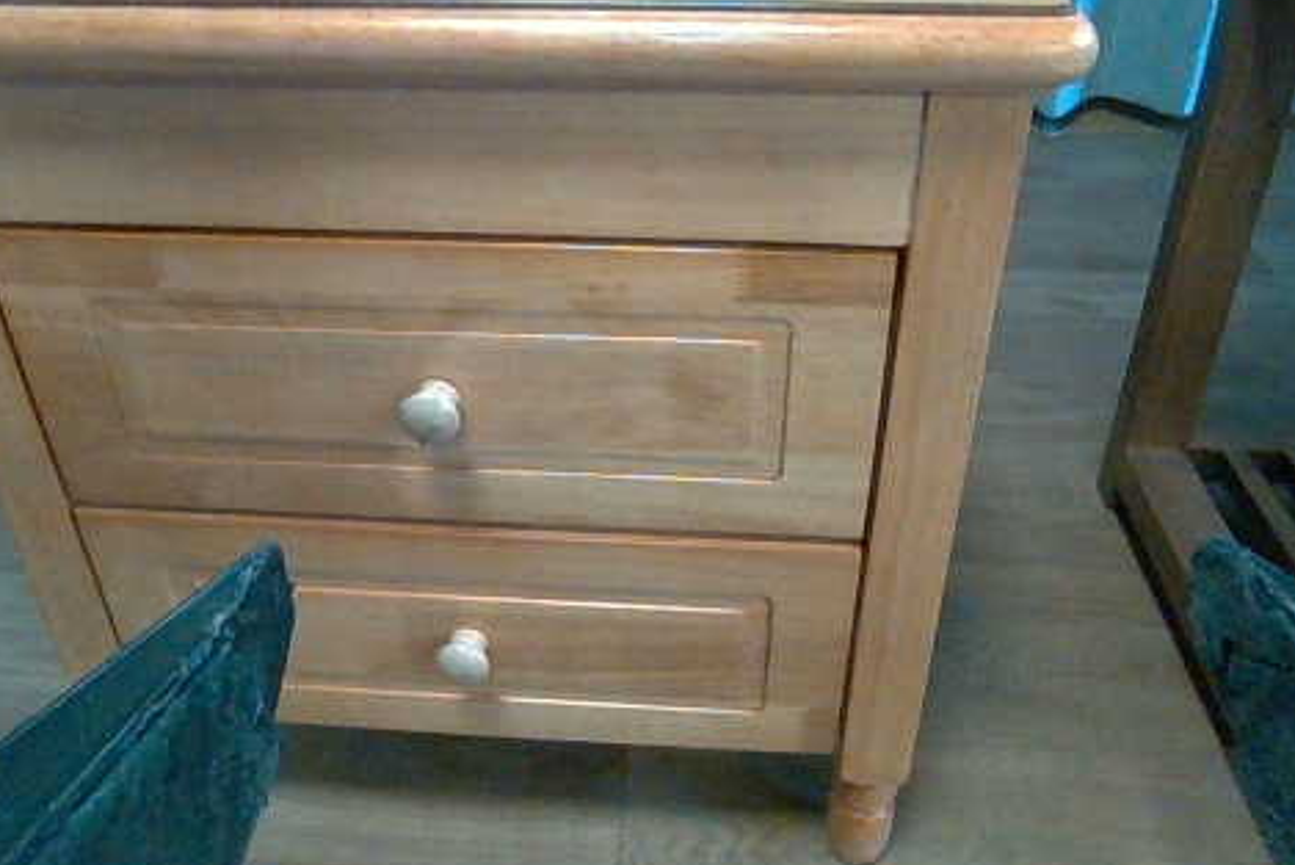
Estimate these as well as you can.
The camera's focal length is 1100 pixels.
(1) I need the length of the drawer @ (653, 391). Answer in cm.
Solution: 36.9 centimetres
